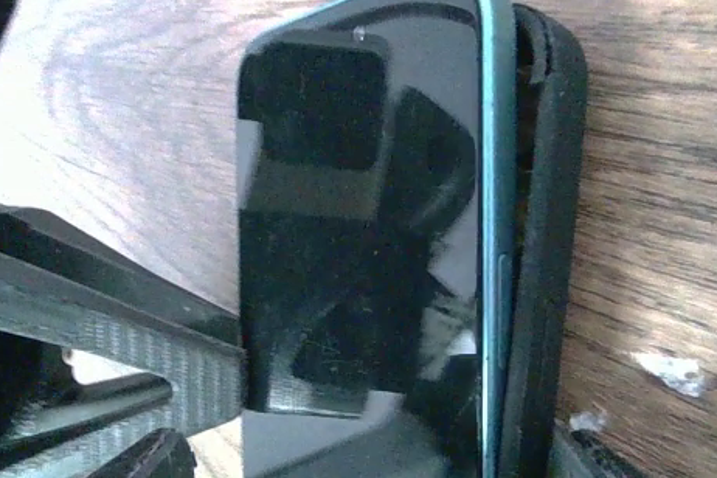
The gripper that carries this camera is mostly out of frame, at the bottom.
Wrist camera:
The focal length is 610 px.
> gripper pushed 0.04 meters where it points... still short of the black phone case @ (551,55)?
No.
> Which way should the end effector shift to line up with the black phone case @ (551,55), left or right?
Right.
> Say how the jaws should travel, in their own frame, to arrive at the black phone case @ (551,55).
Right 0.027 meters, up 0.059 meters and forward 0.024 meters.
